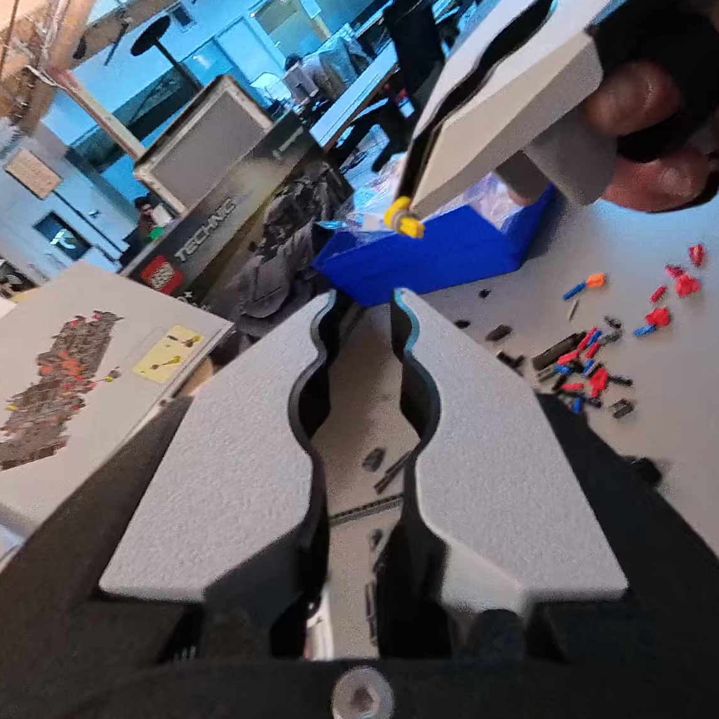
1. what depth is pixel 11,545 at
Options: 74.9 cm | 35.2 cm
35.2 cm
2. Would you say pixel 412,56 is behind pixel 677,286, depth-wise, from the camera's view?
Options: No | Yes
Yes
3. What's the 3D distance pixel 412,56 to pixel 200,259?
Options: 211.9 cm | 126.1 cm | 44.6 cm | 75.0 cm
211.9 cm
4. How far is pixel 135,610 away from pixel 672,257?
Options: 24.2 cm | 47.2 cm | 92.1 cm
47.2 cm
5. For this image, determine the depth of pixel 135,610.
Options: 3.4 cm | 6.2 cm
6.2 cm
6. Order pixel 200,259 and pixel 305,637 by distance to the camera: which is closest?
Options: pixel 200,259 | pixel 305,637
pixel 305,637
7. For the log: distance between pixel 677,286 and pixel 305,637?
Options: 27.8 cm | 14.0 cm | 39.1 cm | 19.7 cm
39.1 cm
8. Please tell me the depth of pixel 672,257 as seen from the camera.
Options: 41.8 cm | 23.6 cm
41.8 cm
